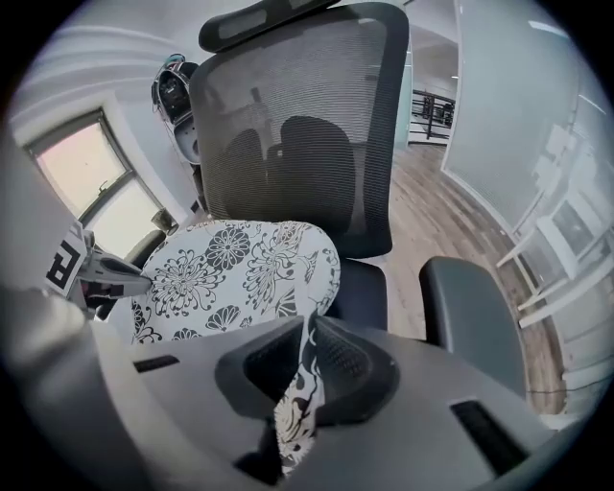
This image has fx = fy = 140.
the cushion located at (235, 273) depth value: 21 centimeters
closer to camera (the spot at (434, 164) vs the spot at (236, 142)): The spot at (236, 142)
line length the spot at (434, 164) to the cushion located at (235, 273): 248 centimeters
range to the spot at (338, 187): 25 centimeters
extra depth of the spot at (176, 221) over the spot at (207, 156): 106 centimeters
